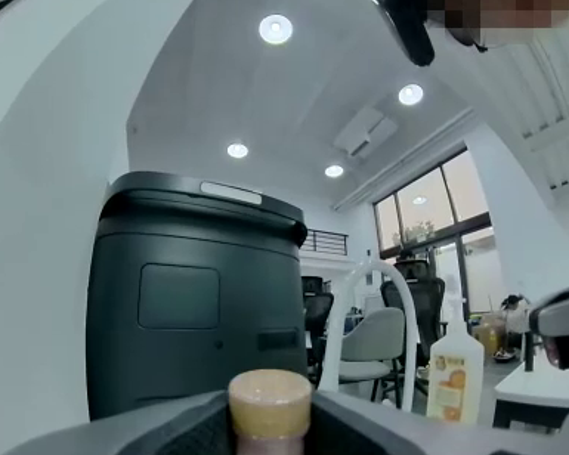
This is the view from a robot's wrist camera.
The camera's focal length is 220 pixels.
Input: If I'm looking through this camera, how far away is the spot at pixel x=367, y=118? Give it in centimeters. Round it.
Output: 470 centimeters
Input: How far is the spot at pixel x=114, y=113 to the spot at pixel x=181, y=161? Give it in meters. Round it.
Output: 5.54 meters
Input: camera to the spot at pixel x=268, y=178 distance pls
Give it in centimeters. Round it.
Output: 610 centimeters
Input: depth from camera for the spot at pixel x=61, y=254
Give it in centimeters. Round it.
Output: 17 centimeters
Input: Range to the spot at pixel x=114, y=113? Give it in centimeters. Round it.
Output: 29 centimeters
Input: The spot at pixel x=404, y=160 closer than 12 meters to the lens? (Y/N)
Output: Y
